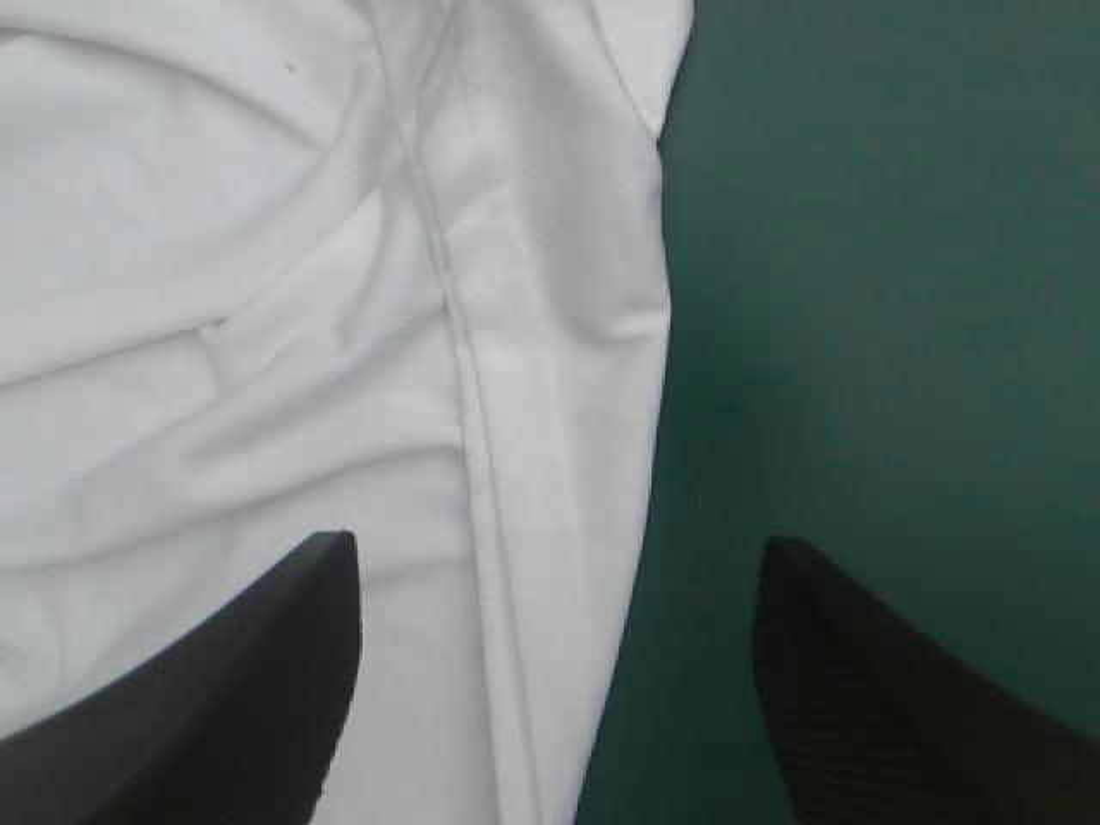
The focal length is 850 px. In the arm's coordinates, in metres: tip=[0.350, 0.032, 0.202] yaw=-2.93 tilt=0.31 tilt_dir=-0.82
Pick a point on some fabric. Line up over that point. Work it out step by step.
Fabric: pixel (334, 258)
Spot straight below the gripper: (618, 448)
Offset right in the image ≈ -0.084 m
Offset up in the image ≈ 0.051 m
Image right, in the arm's axes = (cos(yaw), sin(yaw)) = (cos(-2.93), sin(-2.93)) = (-0.978, -0.210)
Image up, in the arm's axes = (-sin(yaw), cos(yaw)) = (0.210, -0.978)
Move = offset right × image right + offset up × image up = -0.084 × (-0.978, -0.210) + 0.051 × (0.210, -0.978) = (0.093, -0.032) m
Target = tip + move = (0.350, 0.032) + (0.093, -0.032) = (0.443, 0.000) m
Length of the move = √(0.093² + (-0.032)²) = 0.098 m
Lined up already (within 0.02 m)? 0.098 ≥ 0.02, so no
